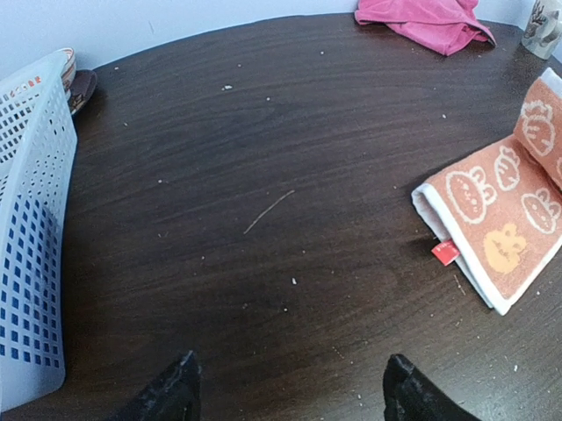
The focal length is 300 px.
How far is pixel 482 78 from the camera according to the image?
0.338 meters

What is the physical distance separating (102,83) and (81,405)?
16.08 inches

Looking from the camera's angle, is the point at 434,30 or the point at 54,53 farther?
the point at 434,30

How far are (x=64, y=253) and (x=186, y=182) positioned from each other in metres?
0.138

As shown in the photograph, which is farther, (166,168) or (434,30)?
(434,30)

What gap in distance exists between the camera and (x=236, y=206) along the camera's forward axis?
0.785 ft

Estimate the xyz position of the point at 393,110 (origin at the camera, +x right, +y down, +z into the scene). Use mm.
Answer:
(115, -120, 294)

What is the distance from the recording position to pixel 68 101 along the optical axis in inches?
12.63

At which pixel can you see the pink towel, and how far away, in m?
[426,19], 0.367 m

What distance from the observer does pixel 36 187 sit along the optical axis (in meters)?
0.172

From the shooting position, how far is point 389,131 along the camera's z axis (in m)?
0.278

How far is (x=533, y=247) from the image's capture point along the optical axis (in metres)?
0.206

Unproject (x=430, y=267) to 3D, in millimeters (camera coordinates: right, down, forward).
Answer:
(111, 38, 210)

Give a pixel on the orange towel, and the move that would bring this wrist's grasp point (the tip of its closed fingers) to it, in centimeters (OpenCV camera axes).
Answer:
(500,219), offset (19.1, -5.3, 12.7)

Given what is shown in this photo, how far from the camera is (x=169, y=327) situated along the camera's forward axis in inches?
7.58

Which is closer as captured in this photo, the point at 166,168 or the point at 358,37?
the point at 166,168

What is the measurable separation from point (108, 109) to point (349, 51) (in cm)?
33.0

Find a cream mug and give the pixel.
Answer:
(544, 31)

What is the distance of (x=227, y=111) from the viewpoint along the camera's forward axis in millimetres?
294

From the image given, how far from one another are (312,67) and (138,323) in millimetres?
332
